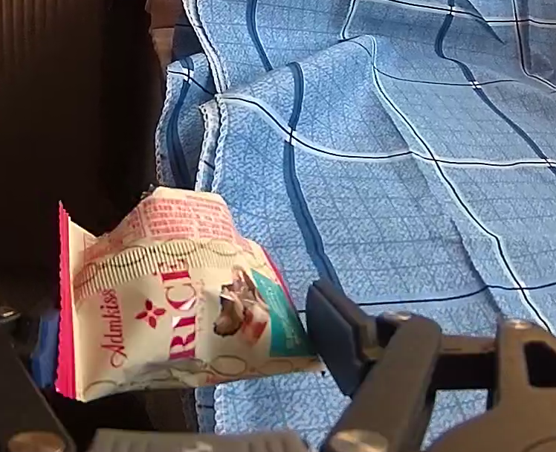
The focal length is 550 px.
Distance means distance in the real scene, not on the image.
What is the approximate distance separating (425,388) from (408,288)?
0.18 meters

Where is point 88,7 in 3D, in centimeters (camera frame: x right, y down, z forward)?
(-23.7, -27.6, 63.4)

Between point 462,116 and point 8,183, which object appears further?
point 8,183

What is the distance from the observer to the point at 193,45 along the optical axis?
13.60 inches

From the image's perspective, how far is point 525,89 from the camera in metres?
0.44

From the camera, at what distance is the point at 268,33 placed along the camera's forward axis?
388 millimetres

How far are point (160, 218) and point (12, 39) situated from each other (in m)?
0.64

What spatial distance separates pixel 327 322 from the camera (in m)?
0.12

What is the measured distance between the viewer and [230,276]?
4.87 inches

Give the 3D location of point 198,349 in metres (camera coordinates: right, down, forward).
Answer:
(-0.016, 0.026, 0.116)

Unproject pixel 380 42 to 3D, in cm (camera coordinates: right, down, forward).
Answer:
(9.0, -15.3, 44.9)

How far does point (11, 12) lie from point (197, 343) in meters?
0.66

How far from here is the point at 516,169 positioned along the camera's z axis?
1.181 ft

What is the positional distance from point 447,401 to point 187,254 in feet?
0.41

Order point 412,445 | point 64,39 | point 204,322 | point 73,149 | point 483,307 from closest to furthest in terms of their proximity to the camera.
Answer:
point 412,445 < point 204,322 < point 483,307 < point 64,39 < point 73,149

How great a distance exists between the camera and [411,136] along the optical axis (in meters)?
0.35

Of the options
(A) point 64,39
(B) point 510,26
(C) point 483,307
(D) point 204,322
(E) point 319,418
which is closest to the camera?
(D) point 204,322

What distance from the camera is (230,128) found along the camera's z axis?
0.25 meters

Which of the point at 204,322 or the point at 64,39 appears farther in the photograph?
the point at 64,39

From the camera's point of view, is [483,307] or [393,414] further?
[483,307]

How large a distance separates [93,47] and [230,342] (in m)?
0.66

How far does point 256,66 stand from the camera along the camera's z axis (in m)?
0.36
